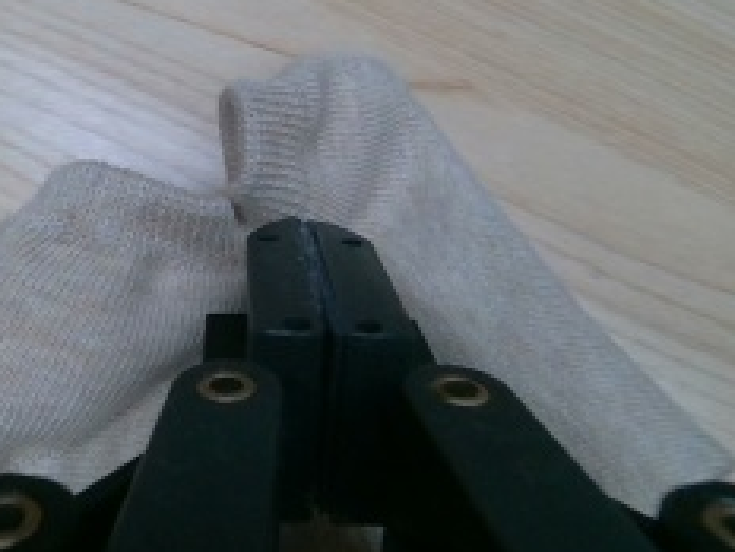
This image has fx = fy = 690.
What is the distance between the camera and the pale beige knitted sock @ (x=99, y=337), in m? approx. 0.089 m
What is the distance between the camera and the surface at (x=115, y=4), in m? approx. 0.126 m
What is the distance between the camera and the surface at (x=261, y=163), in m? approx. 0.101 m
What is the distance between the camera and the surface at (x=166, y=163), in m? approx. 0.116 m
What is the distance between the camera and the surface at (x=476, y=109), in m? approx. 0.139 m
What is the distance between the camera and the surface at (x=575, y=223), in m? approx. 0.137 m
